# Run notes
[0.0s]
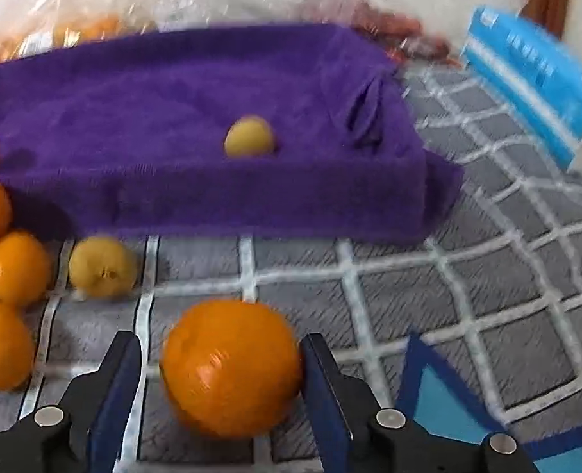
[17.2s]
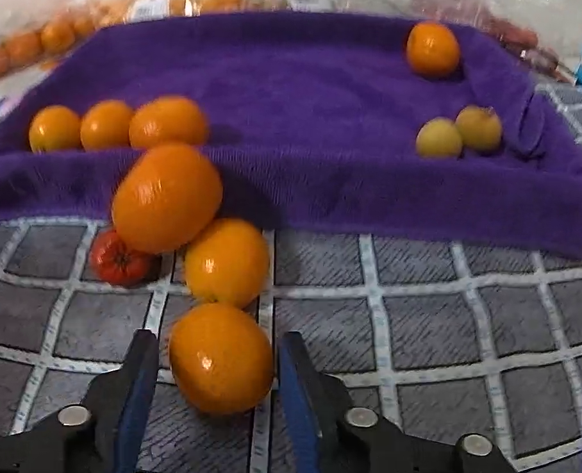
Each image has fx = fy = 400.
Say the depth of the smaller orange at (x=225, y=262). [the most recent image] About 0.131 m
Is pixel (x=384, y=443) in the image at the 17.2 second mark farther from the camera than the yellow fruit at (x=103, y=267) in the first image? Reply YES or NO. NO
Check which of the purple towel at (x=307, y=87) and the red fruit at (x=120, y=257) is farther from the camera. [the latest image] The purple towel
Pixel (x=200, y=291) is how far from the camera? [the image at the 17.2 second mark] About 0.133 m
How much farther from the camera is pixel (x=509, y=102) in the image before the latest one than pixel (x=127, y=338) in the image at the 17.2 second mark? 0.128 m
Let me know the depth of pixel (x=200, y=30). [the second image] About 0.286 m
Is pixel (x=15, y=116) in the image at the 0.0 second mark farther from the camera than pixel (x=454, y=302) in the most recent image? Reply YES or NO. YES
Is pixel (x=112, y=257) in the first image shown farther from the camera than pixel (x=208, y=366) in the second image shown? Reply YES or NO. YES
